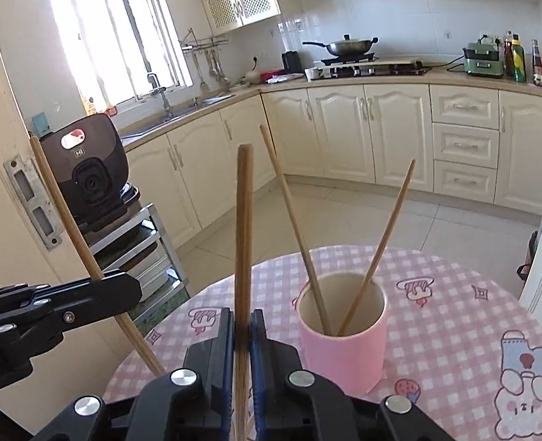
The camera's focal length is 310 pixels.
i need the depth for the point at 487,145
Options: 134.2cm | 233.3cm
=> 134.2cm
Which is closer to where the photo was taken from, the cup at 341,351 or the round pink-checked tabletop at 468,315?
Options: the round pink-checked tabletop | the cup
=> the cup
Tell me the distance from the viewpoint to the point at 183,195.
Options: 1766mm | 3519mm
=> 1766mm
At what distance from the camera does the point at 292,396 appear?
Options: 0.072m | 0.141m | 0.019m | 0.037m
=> 0.072m
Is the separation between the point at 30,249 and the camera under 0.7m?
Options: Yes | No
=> Yes
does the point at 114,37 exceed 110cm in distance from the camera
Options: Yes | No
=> Yes
